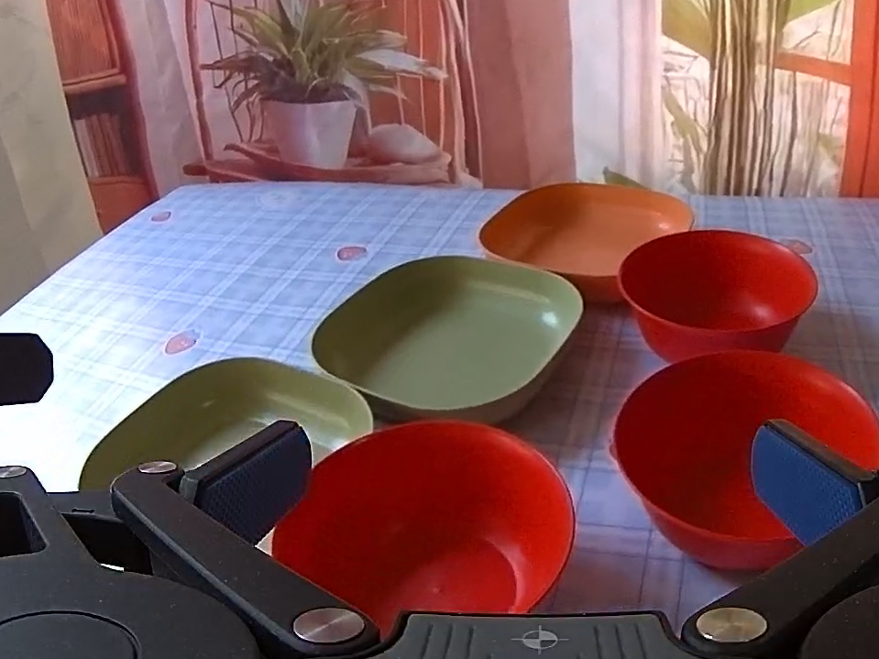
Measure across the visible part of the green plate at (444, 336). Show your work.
Physical span ≈ 15.3 cm
Edge pixels: (314, 332), (566, 344)
Span in the image = √((566 - 314)² + (344 - 332)²) = 252 px
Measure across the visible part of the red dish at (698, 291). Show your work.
Physical span ≈ 11.3 cm
Edge pixels: (627, 301), (817, 282)
Span in the image = √((817 - 627)² + (301 - 282)²) = 191 px
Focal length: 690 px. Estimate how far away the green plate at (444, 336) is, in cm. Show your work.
Depth = focal length × physical span / span in the image = 690 × 15.3 / 252 = 41.9 cm
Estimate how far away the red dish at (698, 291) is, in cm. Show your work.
Depth = focal length × physical span / span in the image = 690 × 11.3 / 191 = 40.8 cm
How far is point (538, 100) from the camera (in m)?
0.727
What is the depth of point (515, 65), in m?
0.713
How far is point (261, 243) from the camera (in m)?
0.584
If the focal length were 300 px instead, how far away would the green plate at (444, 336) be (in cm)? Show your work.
Depth = focal length × physical span / span in the image = 300 × 15.3 / 252 = 18.2 cm
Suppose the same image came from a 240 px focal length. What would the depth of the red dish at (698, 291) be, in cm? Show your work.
Depth = focal length × physical span / span in the image = 240 × 11.3 / 191 = 14.2 cm
